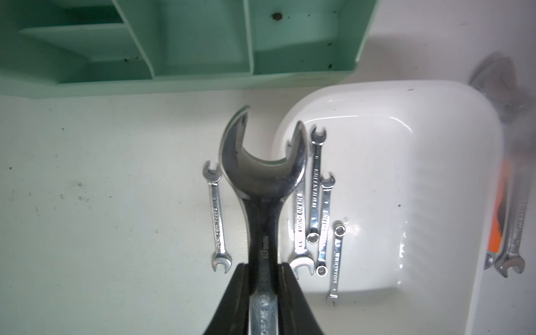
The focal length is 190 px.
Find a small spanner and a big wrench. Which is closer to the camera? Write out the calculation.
Small spanner: pixel (217, 217), depth: about 21.4 cm
Big wrench: pixel (262, 174), depth: about 8.2 cm
Comparison: 8.2 < 21.4
Closer: big wrench
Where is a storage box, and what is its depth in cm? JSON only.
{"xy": [406, 95], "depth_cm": 13.5}
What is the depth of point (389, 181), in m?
0.200
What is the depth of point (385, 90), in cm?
12.7
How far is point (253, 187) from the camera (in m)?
0.082
